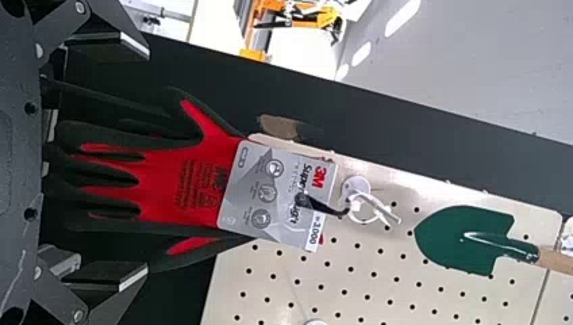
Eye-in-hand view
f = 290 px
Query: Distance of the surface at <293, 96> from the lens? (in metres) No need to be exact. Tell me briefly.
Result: Somewhere near 0.38 m.
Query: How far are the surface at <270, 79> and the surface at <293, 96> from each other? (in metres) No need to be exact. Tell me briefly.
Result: Looks like 0.04 m.
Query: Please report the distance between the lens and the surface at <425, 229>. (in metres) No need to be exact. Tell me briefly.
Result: Depth: 0.25 m.
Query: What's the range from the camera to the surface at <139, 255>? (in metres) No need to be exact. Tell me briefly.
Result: Roughly 0.39 m from the viewpoint.
